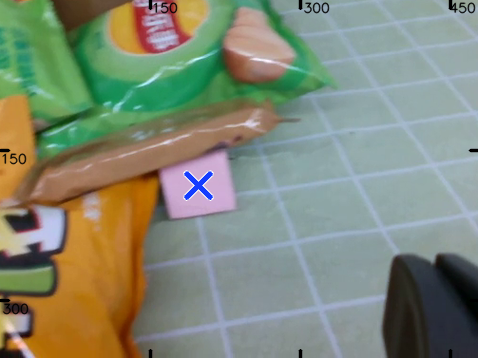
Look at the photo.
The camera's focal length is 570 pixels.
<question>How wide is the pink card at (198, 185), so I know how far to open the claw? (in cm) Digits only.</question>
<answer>3.8</answer>
